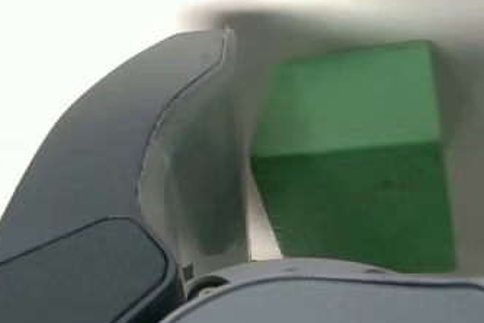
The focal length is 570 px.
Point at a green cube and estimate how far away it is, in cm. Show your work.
Pixel: (356, 152)
Endpoints: (254, 175), (443, 155)
Span in pixels = sqrt((443 - 254)^2 + (175 - 155)^2) = 190 px
True span ≈ 3.9 cm
Depth = focal length * true span / span in pixels = 570 * 3.9 / 190 = 11.7 cm
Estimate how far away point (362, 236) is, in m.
0.12
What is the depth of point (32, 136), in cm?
19.3
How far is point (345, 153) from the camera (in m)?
0.12
